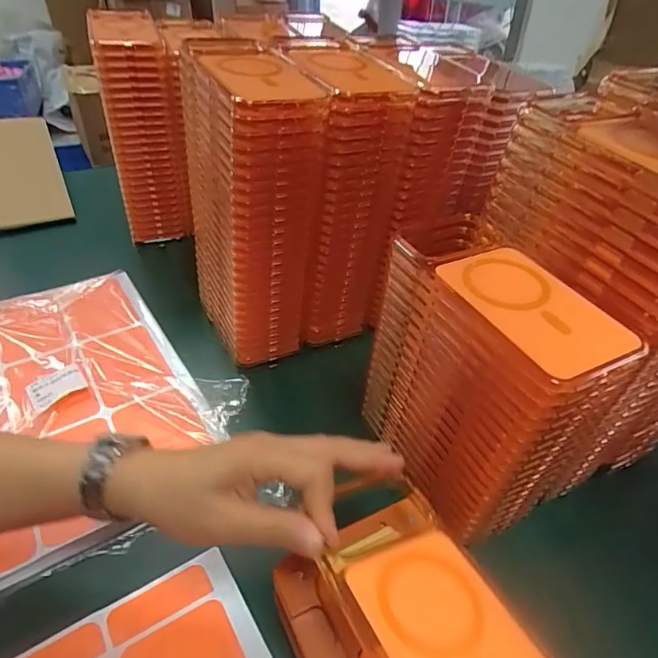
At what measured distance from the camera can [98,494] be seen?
0.29 m

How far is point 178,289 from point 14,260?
9.83 inches

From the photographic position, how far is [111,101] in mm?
596

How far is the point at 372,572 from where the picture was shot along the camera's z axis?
0.26 meters

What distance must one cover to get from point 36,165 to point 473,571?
1.21 metres

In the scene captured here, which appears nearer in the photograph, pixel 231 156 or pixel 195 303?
pixel 231 156

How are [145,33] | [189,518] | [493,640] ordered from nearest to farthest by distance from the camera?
[493,640], [189,518], [145,33]

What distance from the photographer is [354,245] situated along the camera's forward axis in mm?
488

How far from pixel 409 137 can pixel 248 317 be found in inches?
9.00

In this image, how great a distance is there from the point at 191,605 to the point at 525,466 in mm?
252

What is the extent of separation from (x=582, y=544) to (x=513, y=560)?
0.07m

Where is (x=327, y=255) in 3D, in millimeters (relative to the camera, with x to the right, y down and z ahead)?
(-2, -73, 482)

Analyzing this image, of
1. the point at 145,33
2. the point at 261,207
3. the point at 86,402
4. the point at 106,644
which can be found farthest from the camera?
the point at 145,33

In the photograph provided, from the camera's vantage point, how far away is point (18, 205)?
116.9 centimetres

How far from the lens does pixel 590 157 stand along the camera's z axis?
0.952 feet

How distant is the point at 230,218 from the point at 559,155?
0.829 feet

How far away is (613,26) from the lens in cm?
131.7

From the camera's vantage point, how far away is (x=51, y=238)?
0.76 m

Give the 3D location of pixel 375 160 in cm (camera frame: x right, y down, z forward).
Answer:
(4.1, -14.9, 43.1)

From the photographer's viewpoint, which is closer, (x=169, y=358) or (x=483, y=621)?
(x=483, y=621)

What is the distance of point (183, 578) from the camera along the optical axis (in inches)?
14.07

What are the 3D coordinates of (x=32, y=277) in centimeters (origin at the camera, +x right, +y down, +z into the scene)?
(-45.1, -7.8, 74.2)

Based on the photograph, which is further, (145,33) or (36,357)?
(145,33)
